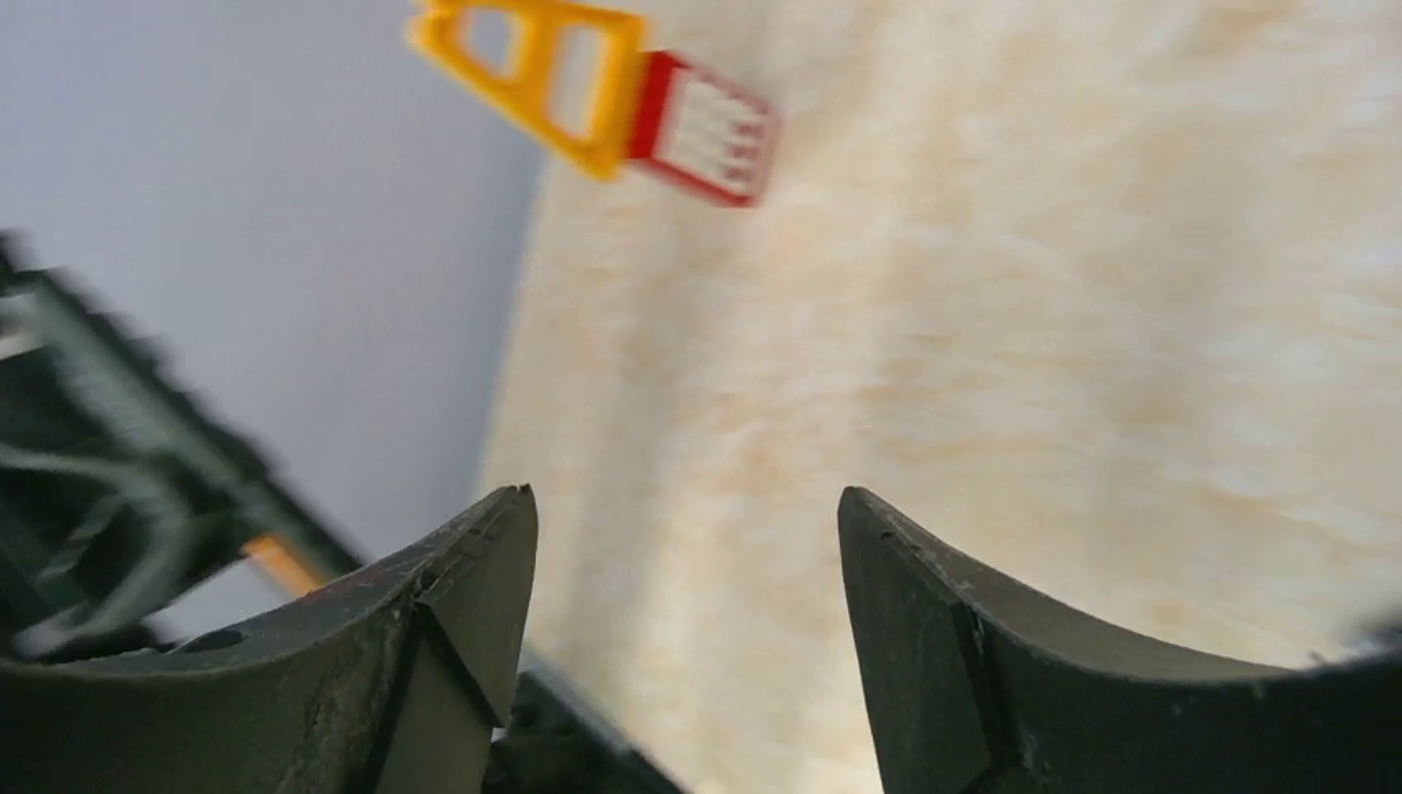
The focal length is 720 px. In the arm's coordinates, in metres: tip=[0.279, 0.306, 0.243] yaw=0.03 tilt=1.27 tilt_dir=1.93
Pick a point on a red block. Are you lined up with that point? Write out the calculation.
Red block: pixel (703, 123)
Going straight down, the gripper lands at: (1081, 546)
Offset right in the image ~ -0.161 m
Offset up in the image ~ 0.256 m
Image right, in the arm's axes = (cos(yaw), sin(yaw)) = (cos(0.03), sin(0.03)) = (1.000, 0.030)
Image up, in the arm's axes = (-sin(yaw), cos(yaw)) = (-0.030, 1.000)
Move = offset right * image right + offset up * image up = -0.161 * (1.000, 0.030) + 0.256 * (-0.030, 1.000) = (-0.169, 0.251) m
New position = tip + move = (0.279, 0.306) + (-0.169, 0.251) = (0.110, 0.557) m
Distance to move = sqrt((-0.169)**2 + 0.251**2) = 0.303 m
Lined up (within 0.02 m)? 0.303 >= 0.02, so no
